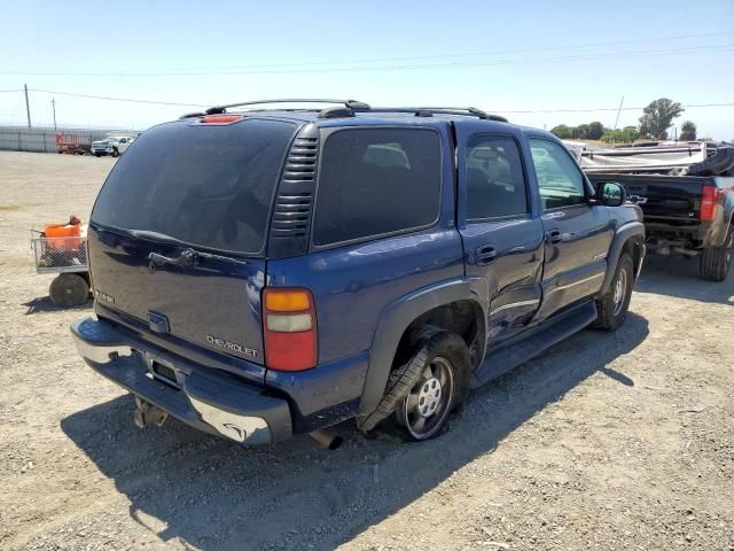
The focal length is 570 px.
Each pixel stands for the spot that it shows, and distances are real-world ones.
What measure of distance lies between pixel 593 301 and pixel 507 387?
1.52m

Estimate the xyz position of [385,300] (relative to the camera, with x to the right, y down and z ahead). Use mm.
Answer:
(95, 124, 2883)

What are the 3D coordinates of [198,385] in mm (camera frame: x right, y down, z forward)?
(-794, 518, 2715)

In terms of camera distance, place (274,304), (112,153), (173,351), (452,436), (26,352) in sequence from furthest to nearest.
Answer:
(112,153) → (26,352) → (452,436) → (173,351) → (274,304)

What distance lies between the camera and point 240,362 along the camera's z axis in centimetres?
268

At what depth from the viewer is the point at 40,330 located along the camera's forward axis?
5.22 metres

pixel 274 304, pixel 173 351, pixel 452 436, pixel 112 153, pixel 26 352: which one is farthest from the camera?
pixel 112 153

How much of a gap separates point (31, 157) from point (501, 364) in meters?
42.8

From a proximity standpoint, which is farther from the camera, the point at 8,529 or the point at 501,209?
the point at 501,209

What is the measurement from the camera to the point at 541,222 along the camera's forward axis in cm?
415

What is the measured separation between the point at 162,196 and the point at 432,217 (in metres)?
1.48

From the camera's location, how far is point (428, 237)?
10.5 feet

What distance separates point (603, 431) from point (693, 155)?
6.69m

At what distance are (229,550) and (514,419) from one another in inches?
81.3

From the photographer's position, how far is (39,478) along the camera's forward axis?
311 centimetres

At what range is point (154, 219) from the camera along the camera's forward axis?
3.01 metres

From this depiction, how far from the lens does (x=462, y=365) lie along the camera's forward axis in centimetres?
355

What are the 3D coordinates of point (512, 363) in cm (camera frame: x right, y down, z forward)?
(103, 62, 409)

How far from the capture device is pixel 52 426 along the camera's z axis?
3.63m

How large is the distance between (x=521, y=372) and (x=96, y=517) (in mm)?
3166

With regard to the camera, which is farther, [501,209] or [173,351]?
[501,209]

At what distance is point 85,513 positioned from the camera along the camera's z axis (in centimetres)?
282

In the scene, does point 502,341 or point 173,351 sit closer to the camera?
point 173,351
